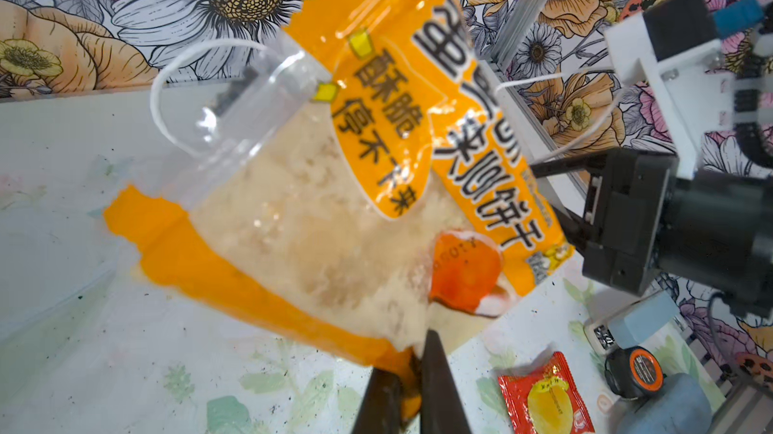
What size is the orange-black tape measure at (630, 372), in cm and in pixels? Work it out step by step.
Physical span ≈ 7.1 cm
Edge pixels: (605, 375), (661, 370)
Apparent span = √((661 - 605)² + (375 - 370)²) = 56 px
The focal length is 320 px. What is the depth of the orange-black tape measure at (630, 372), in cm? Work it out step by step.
Depth = focal length × physical span / apparent span = 320 × 7.1 / 56 = 40.6 cm
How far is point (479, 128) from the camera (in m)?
0.081
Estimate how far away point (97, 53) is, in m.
0.450
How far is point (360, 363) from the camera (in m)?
0.077
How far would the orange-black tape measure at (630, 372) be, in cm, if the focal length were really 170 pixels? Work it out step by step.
Depth = focal length × physical span / apparent span = 170 × 7.1 / 56 = 21.6 cm
